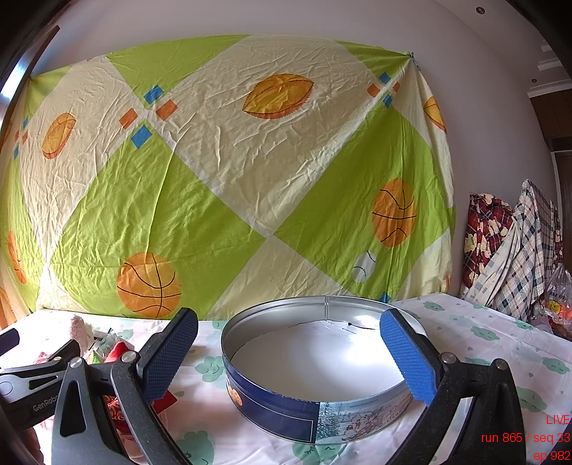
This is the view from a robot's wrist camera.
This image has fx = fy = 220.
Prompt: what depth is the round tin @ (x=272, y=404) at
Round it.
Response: 0.15 metres

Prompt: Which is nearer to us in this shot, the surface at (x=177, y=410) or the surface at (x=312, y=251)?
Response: The surface at (x=177, y=410)

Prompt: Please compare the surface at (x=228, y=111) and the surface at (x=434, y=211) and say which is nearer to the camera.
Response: The surface at (x=228, y=111)

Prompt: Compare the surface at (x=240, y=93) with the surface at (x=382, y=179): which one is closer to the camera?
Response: The surface at (x=240, y=93)

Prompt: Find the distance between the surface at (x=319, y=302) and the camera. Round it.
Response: 0.40 metres

